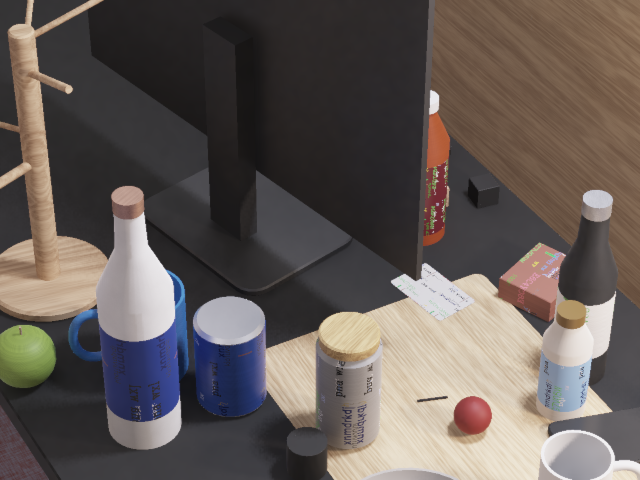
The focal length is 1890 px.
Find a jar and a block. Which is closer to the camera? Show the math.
Jar: pixel (348, 380), depth ≈ 187.0 cm
Block: pixel (483, 190), depth ≈ 223.5 cm
Compare the depths: 187.0 < 223.5
Closer to the camera: jar
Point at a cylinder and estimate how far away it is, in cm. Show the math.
Location: (307, 453)
Edge pixels: (287, 453), (327, 453)
Size in pixels = 327 - 287 = 40 px
Actual size ≈ 4.0 cm
Depth = focal length * actual size / size in pixels = 1890 * 4.0 / 40 = 189.0 cm
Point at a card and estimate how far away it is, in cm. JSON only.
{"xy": [434, 293], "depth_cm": 212.8}
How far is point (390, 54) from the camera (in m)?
1.856
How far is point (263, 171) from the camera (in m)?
2.133
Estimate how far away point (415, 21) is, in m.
1.803
